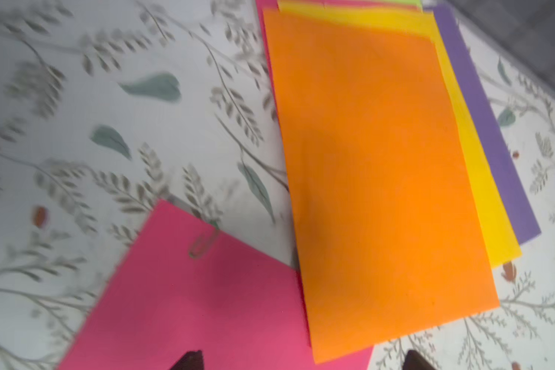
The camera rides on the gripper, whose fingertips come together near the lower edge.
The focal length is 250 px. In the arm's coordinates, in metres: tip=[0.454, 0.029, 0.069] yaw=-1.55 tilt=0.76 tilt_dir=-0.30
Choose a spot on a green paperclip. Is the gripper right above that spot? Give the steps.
Green paperclip: at (205, 243)
Going straight down, the gripper lands at: (274, 337)
Offset right in the image ≈ -0.041 m
Offset up in the image ≈ 0.048 m
Image right, in the arm's axes = (cos(yaw), sin(yaw)) = (cos(-1.55), sin(-1.55)) = (0.021, -1.000)
Image up, in the arm's axes = (-sin(yaw), cos(yaw)) = (1.000, 0.021)
Move = offset right × image right + offset up × image up = -0.041 × (0.021, -1.000) + 0.048 × (1.000, 0.021) = (0.047, 0.042) m
Target = tip + move = (0.454, 0.029) + (0.047, 0.042) = (0.501, 0.071) m
Distance to move = √(0.047² + 0.042²) = 0.063 m
Lined up (within 0.02 m)? 0.063 ≥ 0.02, so no
